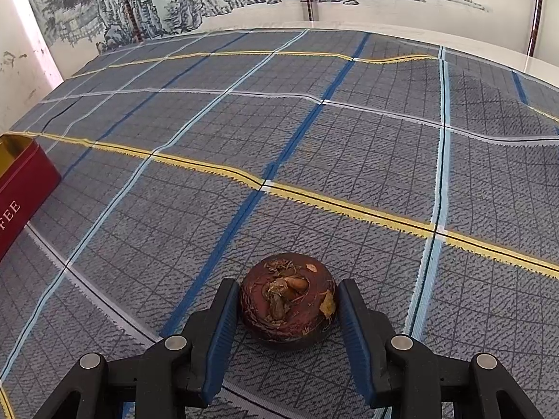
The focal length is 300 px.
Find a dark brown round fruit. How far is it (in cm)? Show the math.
Pixel: (289, 290)
Opposite edges: (240, 301), (335, 301)
Size in pixels = 335 - 240 = 95 px
Actual size ≈ 3.8 cm
Depth = focal length * actual size / size in pixels = 300 * 3.8 / 95 = 12.0 cm
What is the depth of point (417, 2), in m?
0.436
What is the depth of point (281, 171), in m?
0.187
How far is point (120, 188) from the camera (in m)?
0.201
